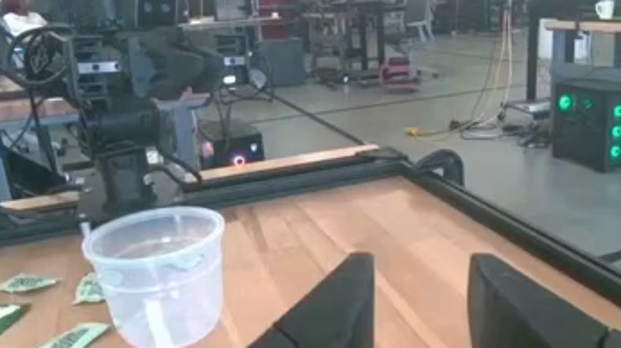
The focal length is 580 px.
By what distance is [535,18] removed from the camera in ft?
11.648

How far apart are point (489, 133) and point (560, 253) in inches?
147.40

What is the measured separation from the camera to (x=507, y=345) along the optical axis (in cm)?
8.1

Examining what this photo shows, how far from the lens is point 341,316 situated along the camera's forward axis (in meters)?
0.077

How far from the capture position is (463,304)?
0.477m

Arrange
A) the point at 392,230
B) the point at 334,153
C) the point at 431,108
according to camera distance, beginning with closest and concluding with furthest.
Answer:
the point at 392,230
the point at 334,153
the point at 431,108

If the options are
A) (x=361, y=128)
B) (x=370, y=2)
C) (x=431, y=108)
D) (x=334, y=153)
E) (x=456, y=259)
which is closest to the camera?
(x=456, y=259)

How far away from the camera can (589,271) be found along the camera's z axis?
1.588ft

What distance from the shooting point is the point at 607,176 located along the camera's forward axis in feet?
10.299

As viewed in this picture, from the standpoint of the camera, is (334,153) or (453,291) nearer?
(453,291)

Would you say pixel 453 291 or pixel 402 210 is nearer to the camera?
pixel 453 291

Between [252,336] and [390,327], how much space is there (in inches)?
4.30

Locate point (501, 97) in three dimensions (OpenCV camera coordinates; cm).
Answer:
(147.3, -58.5, 439.4)

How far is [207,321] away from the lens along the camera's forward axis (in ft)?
1.546

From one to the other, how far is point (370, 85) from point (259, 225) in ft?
15.407

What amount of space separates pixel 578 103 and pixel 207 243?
331.8cm

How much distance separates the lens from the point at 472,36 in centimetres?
516.1

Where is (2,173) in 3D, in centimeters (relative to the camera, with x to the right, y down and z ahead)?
(-91.4, -0.1, 182.8)

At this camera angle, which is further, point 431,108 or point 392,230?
point 431,108

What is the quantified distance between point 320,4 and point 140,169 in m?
4.677

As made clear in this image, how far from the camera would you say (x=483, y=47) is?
520.6 centimetres

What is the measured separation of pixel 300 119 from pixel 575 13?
2.043 m

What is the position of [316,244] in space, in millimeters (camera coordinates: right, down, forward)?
(8, 76, 627)
